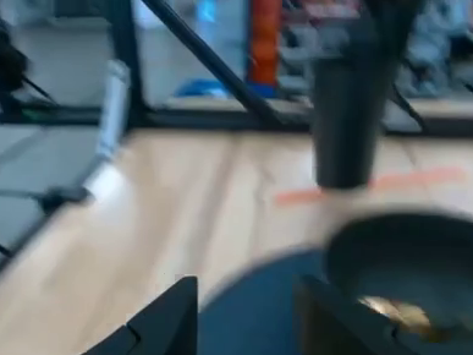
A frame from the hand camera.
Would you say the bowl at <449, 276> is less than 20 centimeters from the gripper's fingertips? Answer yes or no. No
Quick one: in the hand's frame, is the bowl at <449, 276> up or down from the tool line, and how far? Down: 8.3 centimeters
